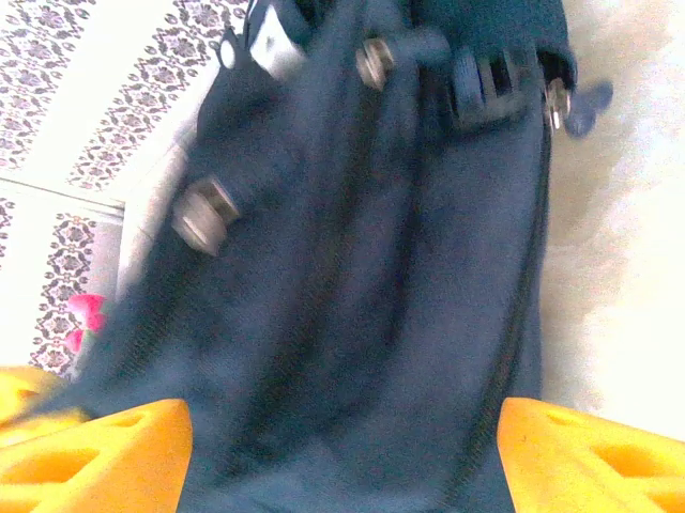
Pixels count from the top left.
Compute the depth of point (x=413, y=219) in camera coordinates. In centimeters, please.
~20 centimeters
Quick one: depth of point (x=20, y=79), in centimeters?
~56 centimeters
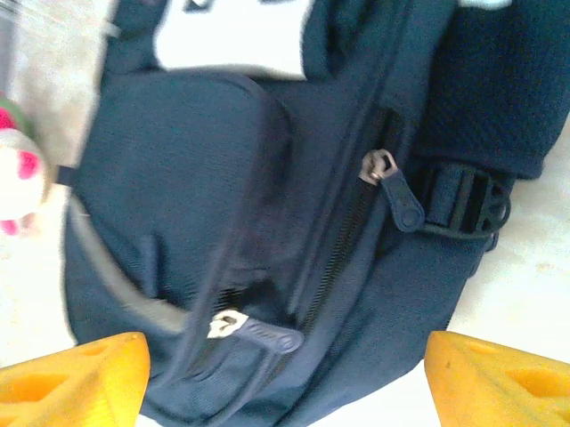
Compute the depth of point (x=132, y=124) in camera coordinates. In centimeters, please.
~20 centimeters
Quick one: depth of point (x=327, y=315), in centimeters?
~16 centimeters
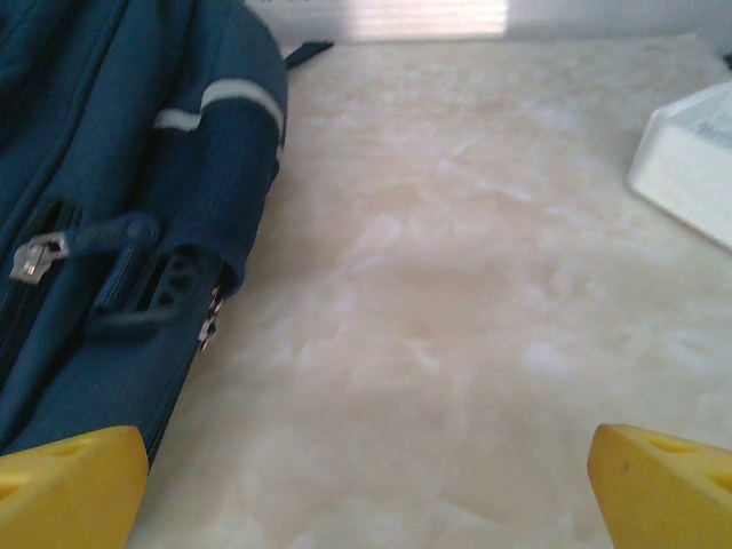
Compute the depth of point (x=162, y=496) in camera coordinates. In centimeters, please.
~16 centimeters
Quick one: depth of point (x=276, y=490), in centimeters?
~16 centimeters
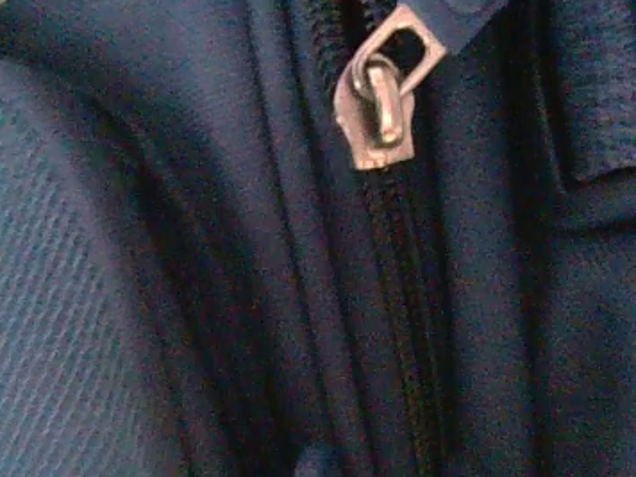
Compute the depth of point (x=218, y=149) in camera coordinates. In centimeters, please.
~9 centimeters
Quick one: depth of point (x=590, y=20), in centimeters?
~9 centimeters
